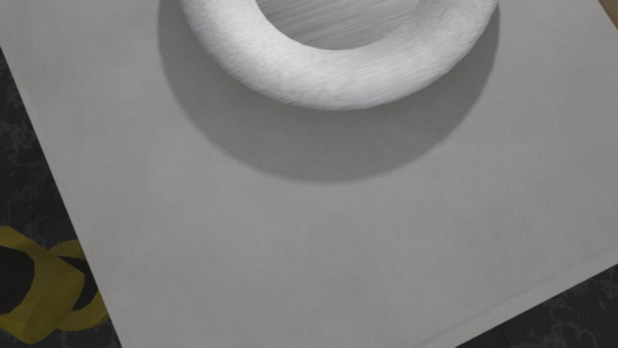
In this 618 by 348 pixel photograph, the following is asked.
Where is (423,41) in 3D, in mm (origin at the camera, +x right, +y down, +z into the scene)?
(58, -67, 288)

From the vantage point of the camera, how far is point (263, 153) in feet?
0.961

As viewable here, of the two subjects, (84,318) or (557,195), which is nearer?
(557,195)

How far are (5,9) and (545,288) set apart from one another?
318mm

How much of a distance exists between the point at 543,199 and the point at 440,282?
0.066 metres

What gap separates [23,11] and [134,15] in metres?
0.062

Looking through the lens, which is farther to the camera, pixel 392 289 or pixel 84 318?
pixel 84 318

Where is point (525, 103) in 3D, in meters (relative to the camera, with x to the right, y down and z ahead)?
(0.110, -0.036, 0.291)

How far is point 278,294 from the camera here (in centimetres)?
27.9

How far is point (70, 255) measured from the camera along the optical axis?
779 mm

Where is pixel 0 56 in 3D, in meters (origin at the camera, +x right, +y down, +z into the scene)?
(-0.474, -0.180, 0.880)

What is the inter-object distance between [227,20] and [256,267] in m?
0.127

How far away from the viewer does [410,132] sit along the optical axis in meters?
0.291

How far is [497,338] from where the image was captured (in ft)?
2.210

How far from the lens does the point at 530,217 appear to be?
0.919 ft

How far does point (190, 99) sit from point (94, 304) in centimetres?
55.8

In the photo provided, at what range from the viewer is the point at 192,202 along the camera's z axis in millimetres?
290

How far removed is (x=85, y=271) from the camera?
2.430 ft

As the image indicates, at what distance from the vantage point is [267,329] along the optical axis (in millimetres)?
276

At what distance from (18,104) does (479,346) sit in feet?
2.405

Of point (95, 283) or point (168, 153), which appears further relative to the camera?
point (95, 283)
